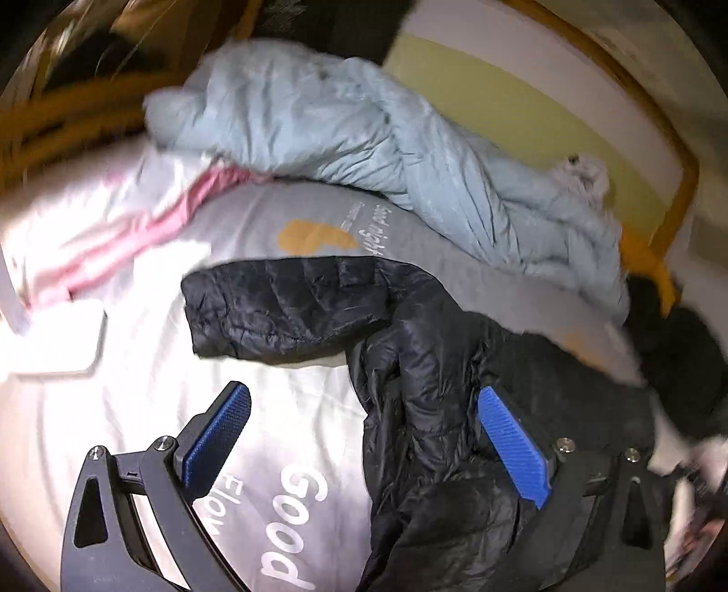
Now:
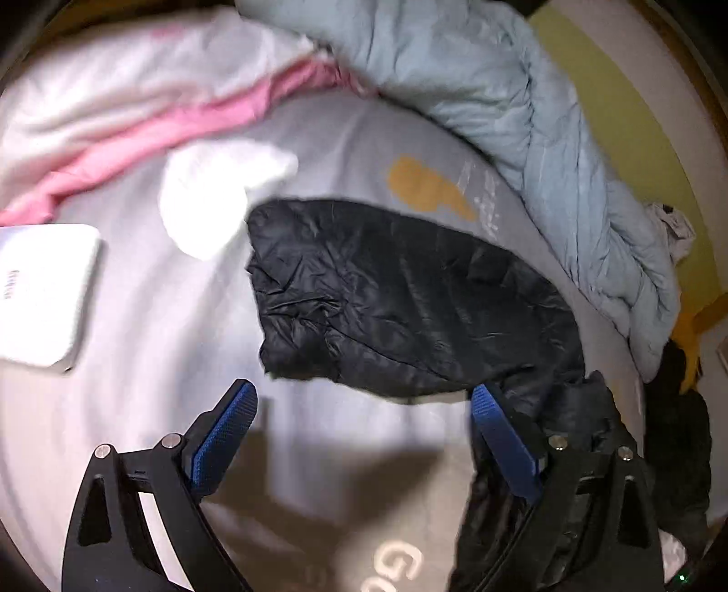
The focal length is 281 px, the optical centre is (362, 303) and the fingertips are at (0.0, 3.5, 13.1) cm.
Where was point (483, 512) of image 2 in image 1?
[373, 439]
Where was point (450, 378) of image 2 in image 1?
[304, 339]
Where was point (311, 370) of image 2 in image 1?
[218, 349]
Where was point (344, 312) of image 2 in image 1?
[228, 314]
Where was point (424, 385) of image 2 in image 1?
[285, 346]
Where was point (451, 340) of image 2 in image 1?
[304, 318]
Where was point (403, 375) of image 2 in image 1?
[268, 342]
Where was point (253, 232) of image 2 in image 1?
[183, 289]
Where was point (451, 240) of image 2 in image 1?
[317, 264]
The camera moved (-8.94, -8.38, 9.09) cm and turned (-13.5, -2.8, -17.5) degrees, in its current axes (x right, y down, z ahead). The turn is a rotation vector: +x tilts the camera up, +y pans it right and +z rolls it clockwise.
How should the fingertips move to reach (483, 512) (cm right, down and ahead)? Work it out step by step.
In image 1: (373, 439)
Lens distortion: too large to triangulate
Depth by eye ~ 14.0 cm
Right of the camera ~ 8.4 cm
Down from the camera ~ 14.4 cm
From the fingertips = (right, down, depth) - fingertips = (8.4, 14.4, 14.0) - (0.0, 3.5, 13.1) = (8.4, 10.9, 0.9) cm
Is that point where the fingertips would close? no
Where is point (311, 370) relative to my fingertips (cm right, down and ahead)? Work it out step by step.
In image 1: (218, 349)
Lens distortion: large, but it has little effect on this depth
Without the rotation = (218, 349) rotated by (13.5, 2.8, 17.5) degrees = (237, 240)
Shift in y = 240 - 370 = -130 px
Pixels from centre = 240 - 303 = -63 px
Depth = (focal length * move down - pixels from centre * move ahead) / shift = (281 * (-8.38) - (-63) * 9.09) / (-130) = (-2354.78 - (-572.67)) / (-130) = -1782.11 / (-130) = 13.7 cm
Right of the camera = (x - centre x) * depth / focal length = (311 - 362) * 13.7 / 281 = -2.5 cm
Down from the camera = (y - centre y) * depth / focal length = (370 - 303) * 13.7 / 281 = 3.3 cm
From the fingertips = (right, down, depth) - fingertips = (-2.5, 3.3, 13.7) - (0.0, 3.5, 13.1) = (-2.5, -0.2, 0.6) cm
Is that point where the fingertips would close? maybe
